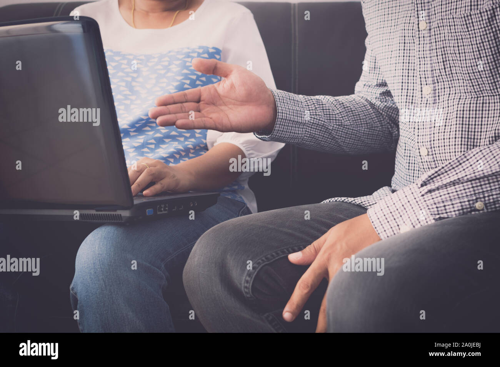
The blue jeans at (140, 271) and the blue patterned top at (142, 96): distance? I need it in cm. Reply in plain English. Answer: In the real scene, the blue jeans at (140, 271) and the blue patterned top at (142, 96) are separated by 41.8 cm, point to point.
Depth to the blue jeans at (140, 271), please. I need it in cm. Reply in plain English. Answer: The camera is separated from the blue jeans at (140, 271) by 84.5 cm.
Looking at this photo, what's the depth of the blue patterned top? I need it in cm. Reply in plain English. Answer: The camera's distance to the blue patterned top comes out to 112.6 cm.
